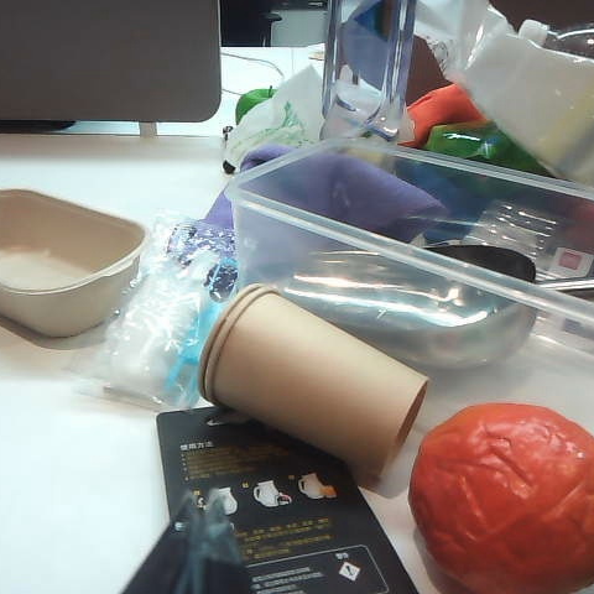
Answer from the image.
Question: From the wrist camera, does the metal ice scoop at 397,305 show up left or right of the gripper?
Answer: Right.

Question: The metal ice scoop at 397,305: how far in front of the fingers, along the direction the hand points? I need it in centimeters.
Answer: 18.7 cm.

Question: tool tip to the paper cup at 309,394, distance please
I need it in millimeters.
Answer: 169 mm.

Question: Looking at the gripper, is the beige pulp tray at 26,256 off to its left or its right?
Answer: Left.

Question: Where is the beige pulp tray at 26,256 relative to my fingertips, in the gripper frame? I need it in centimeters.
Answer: Left: 18.4 cm, down: 11.4 cm, forward: 35.2 cm.

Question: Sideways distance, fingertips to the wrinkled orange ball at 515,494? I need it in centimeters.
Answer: Right: 9.7 cm.

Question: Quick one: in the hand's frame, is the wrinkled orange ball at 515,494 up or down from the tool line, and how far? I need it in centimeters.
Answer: Down: 7.4 cm.

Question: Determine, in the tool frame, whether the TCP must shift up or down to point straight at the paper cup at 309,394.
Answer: Down.

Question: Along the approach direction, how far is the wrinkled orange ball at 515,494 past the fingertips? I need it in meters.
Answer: 0.074 m.

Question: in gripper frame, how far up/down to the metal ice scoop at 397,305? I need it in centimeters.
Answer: Down: 6.4 cm.

